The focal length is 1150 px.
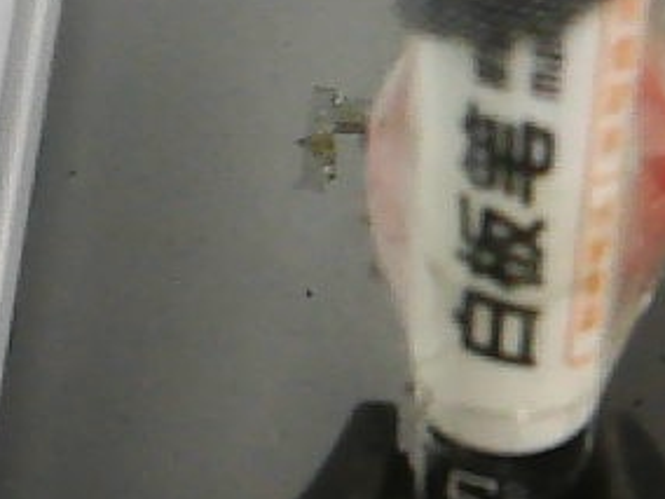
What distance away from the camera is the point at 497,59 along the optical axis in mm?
72

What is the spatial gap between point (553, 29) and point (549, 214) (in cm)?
1.4

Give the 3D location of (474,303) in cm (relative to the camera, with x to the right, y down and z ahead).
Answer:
(1.0, 0.4, 8.3)

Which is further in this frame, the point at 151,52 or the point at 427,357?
the point at 151,52

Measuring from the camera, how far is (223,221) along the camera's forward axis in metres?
1.081

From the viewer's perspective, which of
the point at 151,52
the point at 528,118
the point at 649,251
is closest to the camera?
the point at 528,118

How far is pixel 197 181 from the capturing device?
108.6 centimetres

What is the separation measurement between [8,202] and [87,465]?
0.690 metres

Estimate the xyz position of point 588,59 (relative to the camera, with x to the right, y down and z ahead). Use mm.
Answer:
(16, -12, 72)

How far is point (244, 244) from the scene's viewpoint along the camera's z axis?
1.078m

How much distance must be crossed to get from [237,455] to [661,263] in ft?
3.212

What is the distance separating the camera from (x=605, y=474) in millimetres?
96

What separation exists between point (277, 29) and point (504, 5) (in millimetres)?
1059

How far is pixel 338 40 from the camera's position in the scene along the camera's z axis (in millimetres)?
1109

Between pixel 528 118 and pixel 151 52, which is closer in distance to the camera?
pixel 528 118

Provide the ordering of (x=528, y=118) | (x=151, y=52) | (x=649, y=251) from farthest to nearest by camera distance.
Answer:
(x=151, y=52), (x=649, y=251), (x=528, y=118)

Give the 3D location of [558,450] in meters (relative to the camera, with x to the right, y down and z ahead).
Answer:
(0.018, 0.016, 0.092)

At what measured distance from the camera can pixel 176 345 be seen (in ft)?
3.494

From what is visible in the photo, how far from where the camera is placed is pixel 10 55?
1.319 ft

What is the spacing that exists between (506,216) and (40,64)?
351mm

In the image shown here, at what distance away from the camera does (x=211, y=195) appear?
3.558 feet
